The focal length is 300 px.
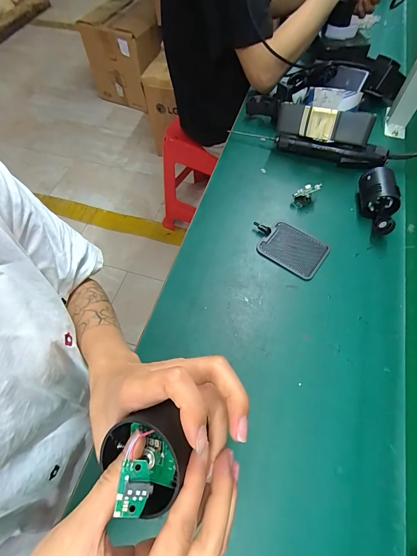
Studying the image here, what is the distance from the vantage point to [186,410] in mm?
156

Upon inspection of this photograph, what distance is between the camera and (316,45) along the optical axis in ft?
2.30

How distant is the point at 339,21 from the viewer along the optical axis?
72.7 centimetres

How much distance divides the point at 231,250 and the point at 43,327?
0.972 feet

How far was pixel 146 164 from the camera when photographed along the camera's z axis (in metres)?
1.75

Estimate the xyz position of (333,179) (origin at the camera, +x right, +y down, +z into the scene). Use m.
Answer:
(0.236, -0.185, 0.557)

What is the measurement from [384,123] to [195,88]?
0.52 meters

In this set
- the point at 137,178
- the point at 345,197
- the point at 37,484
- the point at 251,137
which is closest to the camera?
the point at 37,484

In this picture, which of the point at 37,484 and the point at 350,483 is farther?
the point at 350,483

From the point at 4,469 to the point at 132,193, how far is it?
1500 mm

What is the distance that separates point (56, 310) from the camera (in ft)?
0.93

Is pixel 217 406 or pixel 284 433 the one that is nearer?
pixel 217 406

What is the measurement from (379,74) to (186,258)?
1.848ft

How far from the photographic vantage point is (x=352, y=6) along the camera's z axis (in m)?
0.70

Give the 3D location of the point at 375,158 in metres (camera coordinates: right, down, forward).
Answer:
(0.308, -0.221, 0.546)

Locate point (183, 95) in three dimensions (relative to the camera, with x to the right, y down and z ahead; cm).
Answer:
(-8.0, -57.4, 92.8)

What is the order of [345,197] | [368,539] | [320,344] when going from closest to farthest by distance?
[368,539] → [320,344] → [345,197]

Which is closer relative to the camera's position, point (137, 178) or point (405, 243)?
point (405, 243)

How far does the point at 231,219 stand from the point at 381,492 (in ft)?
1.36

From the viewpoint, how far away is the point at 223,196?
1.778 ft

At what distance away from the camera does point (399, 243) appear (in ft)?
1.59

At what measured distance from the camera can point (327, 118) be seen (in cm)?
50.6

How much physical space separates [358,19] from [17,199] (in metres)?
0.96
